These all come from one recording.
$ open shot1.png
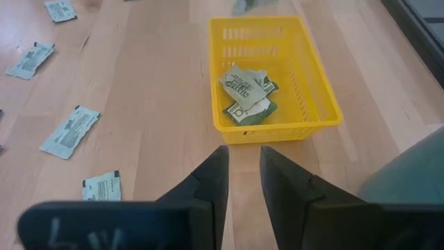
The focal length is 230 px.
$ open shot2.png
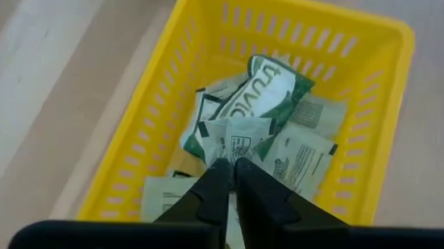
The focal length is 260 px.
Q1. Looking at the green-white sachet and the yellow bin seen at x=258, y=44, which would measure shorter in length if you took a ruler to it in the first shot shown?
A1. green-white sachet

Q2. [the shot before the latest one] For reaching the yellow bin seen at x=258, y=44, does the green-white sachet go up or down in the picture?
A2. up

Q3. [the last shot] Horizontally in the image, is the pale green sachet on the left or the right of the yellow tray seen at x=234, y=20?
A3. right

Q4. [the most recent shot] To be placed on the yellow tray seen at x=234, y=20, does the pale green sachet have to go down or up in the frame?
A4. up

